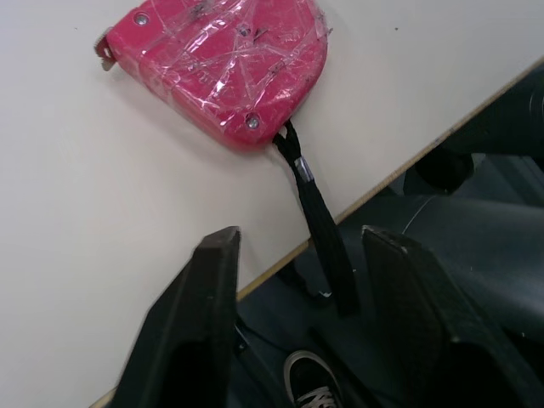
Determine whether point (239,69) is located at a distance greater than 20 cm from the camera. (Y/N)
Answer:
N
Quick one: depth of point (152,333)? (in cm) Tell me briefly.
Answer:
The camera is 6 cm from point (152,333).
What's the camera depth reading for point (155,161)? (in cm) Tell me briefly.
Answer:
About 11 cm from the camera.
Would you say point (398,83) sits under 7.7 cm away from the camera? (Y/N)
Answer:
N
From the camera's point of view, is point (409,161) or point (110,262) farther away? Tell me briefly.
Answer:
Point (409,161), it's more distant.
